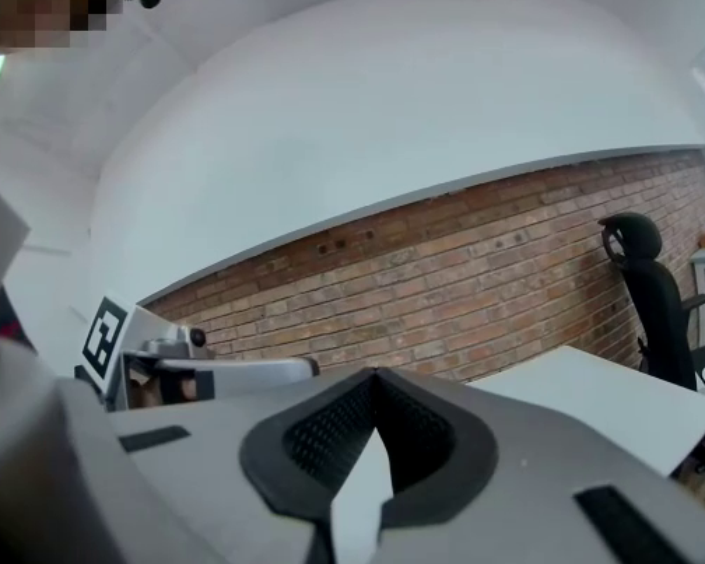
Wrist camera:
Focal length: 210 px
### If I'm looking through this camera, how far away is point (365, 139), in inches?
24.8 inches from the camera.

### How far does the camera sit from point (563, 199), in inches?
Approximately 22.0 inches.

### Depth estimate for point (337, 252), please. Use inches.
Approximately 31.5 inches.

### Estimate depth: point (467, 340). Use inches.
Depth: 26.2 inches.

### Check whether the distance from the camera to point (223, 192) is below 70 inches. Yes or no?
yes

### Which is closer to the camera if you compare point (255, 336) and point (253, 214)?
Point (253, 214), by the look of it.

